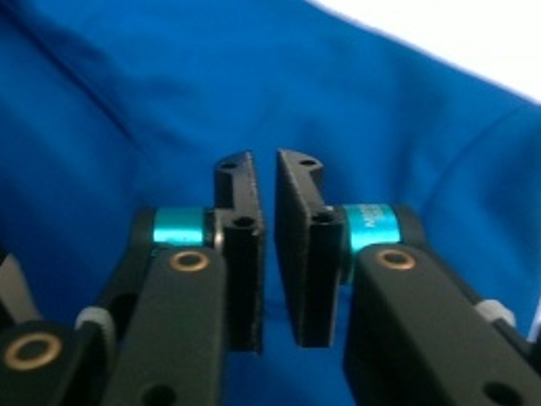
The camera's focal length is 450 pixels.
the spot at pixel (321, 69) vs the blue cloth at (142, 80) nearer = blue cloth at (142, 80)
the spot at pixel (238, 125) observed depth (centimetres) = 17.8
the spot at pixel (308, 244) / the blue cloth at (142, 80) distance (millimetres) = 108
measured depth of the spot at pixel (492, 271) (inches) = 7.3
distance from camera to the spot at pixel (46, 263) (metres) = 0.137
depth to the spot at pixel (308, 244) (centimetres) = 8.3
